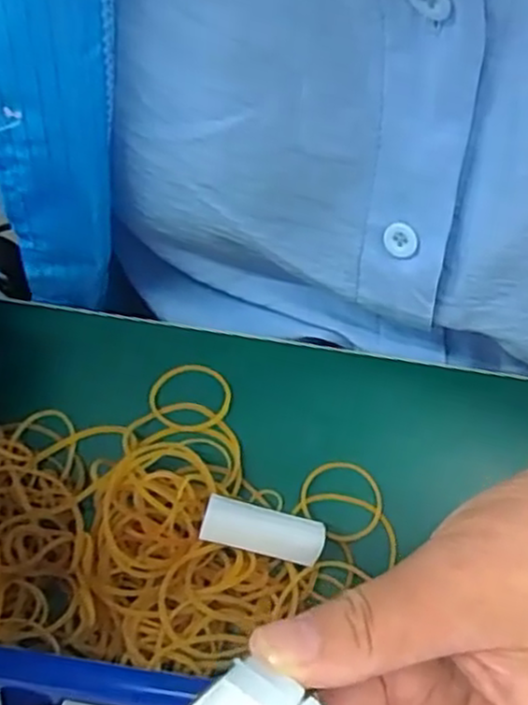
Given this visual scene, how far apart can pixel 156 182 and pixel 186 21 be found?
0.209 ft

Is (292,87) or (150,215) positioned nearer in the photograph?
(292,87)

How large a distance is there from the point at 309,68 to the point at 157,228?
4.01 inches

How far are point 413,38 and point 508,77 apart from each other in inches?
1.17

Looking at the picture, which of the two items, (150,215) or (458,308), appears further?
(150,215)

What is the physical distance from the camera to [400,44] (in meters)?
0.212

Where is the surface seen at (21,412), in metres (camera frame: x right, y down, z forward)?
(-0.098, 0.026, 0.315)

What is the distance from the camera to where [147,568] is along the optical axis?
0.263 m

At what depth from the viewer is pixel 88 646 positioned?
0.887 ft

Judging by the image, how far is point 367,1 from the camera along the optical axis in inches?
8.10

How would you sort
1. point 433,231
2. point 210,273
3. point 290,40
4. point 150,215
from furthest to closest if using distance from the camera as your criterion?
1. point 210,273
2. point 150,215
3. point 433,231
4. point 290,40

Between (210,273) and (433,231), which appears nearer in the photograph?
(433,231)

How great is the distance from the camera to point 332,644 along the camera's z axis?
164 millimetres

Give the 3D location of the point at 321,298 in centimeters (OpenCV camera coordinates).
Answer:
(2.7, -2.3, 31.9)

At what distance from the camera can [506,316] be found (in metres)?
0.249

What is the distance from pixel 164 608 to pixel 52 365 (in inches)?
4.94

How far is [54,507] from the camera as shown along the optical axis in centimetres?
29.3

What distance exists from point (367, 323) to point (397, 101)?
0.113 metres

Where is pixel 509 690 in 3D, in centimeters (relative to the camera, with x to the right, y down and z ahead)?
(5.7, 7.9, 15.3)

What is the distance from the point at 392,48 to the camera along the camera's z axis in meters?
0.214

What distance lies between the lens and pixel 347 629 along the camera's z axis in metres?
0.165

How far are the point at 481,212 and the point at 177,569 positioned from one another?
0.165 metres

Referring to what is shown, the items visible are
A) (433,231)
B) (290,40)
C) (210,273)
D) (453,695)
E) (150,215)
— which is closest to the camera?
(453,695)
